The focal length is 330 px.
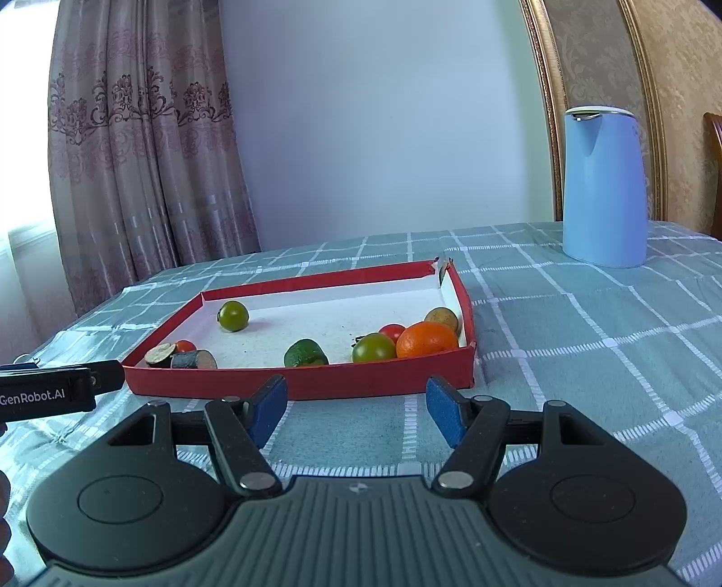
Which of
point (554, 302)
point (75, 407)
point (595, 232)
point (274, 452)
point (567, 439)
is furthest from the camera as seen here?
point (595, 232)

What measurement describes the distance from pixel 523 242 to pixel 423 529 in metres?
0.577

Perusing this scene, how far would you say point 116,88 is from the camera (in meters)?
0.716

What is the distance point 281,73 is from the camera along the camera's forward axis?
1.120 meters

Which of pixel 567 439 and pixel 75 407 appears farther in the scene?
pixel 75 407

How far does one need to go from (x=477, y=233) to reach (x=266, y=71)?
1.143 meters

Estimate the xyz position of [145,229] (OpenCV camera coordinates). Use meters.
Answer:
(-0.686, -0.235, 0.932)

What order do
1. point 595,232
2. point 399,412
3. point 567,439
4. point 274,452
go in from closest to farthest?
point 567,439 < point 274,452 < point 399,412 < point 595,232

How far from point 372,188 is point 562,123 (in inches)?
27.83

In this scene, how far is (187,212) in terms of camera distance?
1098 millimetres

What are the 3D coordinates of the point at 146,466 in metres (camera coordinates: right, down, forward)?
(-0.043, 0.034, 0.053)

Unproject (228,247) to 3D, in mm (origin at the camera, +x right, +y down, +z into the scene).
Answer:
(-542, -231, 1354)

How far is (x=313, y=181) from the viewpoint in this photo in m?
1.267

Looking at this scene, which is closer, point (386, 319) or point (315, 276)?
point (386, 319)

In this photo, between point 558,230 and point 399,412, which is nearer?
point 399,412

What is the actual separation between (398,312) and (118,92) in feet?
3.692

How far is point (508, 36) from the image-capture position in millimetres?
771

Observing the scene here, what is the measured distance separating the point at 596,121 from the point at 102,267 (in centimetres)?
127.9

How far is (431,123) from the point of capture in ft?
3.334

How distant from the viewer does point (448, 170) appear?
41.75 inches

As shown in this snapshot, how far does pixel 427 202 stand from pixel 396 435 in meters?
1.059

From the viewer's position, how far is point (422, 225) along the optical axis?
117.7 cm

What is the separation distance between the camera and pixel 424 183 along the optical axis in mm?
1113
